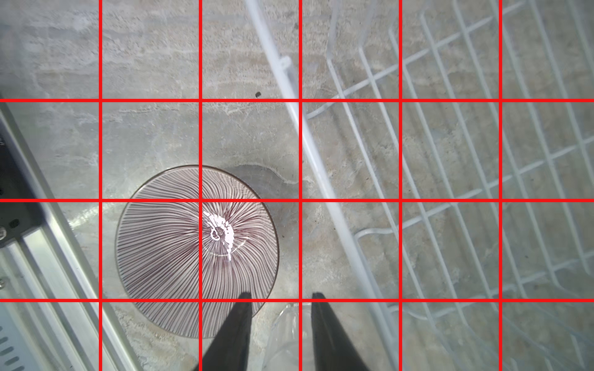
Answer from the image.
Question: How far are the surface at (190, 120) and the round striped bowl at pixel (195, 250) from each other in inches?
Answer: 4

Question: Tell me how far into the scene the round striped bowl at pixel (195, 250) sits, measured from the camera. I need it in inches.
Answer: 7

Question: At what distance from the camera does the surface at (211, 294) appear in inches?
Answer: 6

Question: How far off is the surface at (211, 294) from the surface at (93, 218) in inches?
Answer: 6

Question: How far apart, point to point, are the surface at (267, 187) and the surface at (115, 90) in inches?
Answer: 6

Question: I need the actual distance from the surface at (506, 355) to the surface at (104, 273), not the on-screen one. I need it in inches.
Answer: 16

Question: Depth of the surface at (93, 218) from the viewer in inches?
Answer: 8

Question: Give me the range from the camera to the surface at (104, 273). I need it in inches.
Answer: 8

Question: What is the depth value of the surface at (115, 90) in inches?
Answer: 8

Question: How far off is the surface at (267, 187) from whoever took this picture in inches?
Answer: 8

